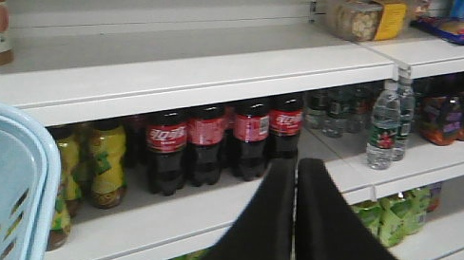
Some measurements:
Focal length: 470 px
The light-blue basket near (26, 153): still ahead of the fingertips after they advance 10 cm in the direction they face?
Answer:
yes
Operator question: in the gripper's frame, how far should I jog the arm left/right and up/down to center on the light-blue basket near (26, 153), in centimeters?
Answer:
17.3 cm left; 8.6 cm down
